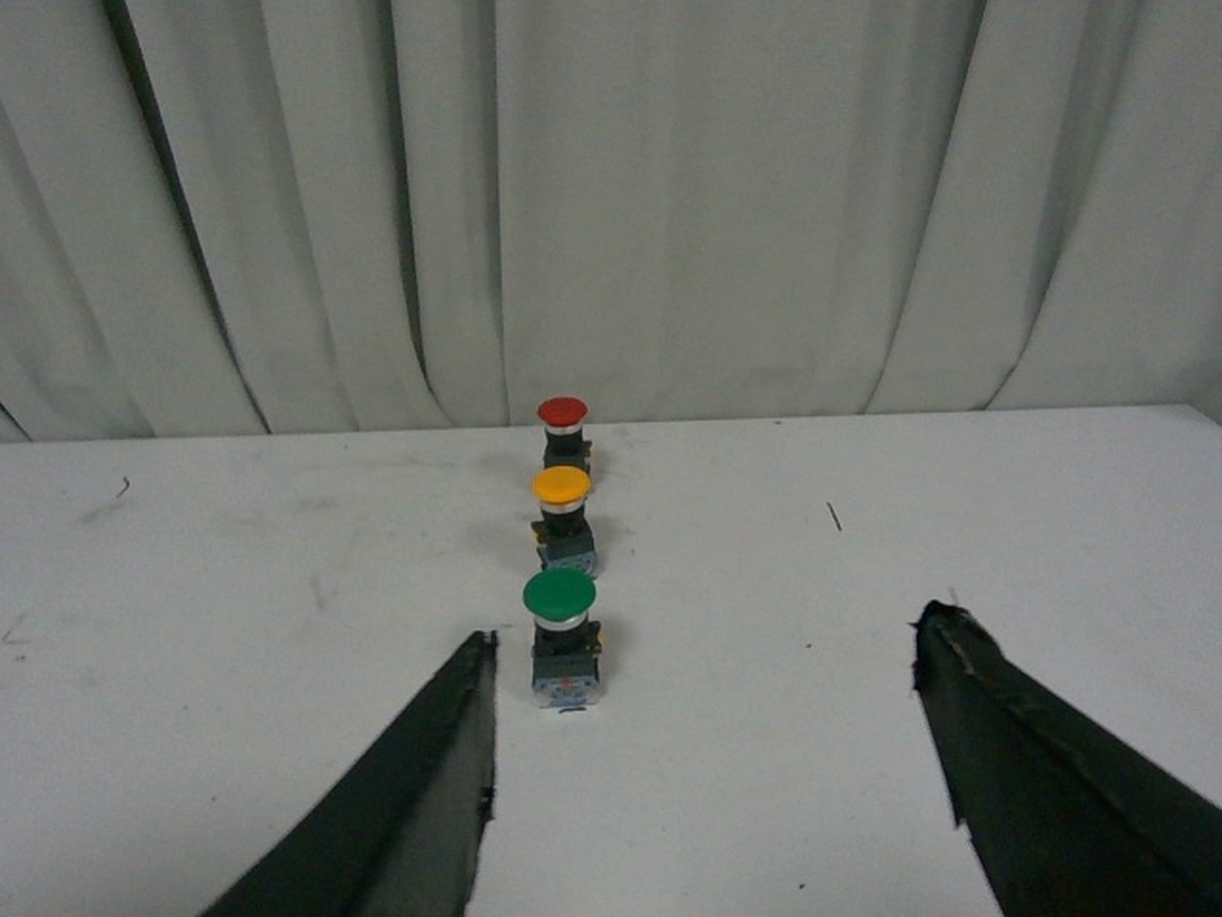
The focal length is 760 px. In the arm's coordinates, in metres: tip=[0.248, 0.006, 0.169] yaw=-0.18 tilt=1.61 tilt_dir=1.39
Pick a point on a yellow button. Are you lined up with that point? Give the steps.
Yellow button: pixel (564, 518)
Going straight down, the gripper lands: below the picture
Error right in the picture: about -0.045 m
Error up in the picture: about 0.339 m
Picture right, in the arm's axes = (cos(yaw), sin(yaw)) = (cos(-0.18), sin(-0.18)) = (0.984, -0.179)
Picture up, in the arm's axes = (-sin(yaw), cos(yaw)) = (0.179, 0.984)
Move = error right * picture right + error up * picture up = -0.045 * (0.984, -0.179) + 0.339 * (0.179, 0.984) = (0.016, 0.342) m
Goal = tip + move = (0.248, 0.006) + (0.016, 0.342) = (0.264, 0.348) m
Length of the move = sqrt(0.016^2 + 0.342^2) = 0.342 m
Lined up (within 0.02 m)? 0.342 >= 0.02, so no
